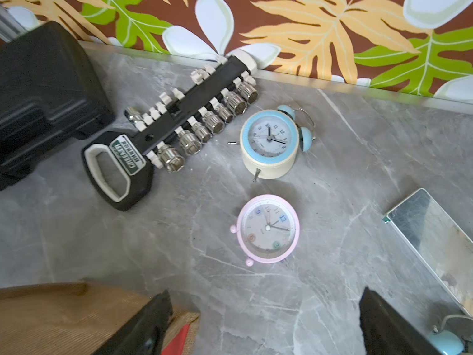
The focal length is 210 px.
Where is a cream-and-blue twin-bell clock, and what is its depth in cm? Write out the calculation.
Pixel: (272, 138)
Edge pixels: (242, 152), (311, 132)
Size in the image = √((311 - 242)² + (152 - 132)²) = 72 px
Real size ≈ 10.3 cm
Distance from the camera = focal length × real size / size in the image = 210 × 10.3 / 72 = 30.0 cm
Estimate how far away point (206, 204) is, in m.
0.323
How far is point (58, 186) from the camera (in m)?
0.342
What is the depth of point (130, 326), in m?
0.072
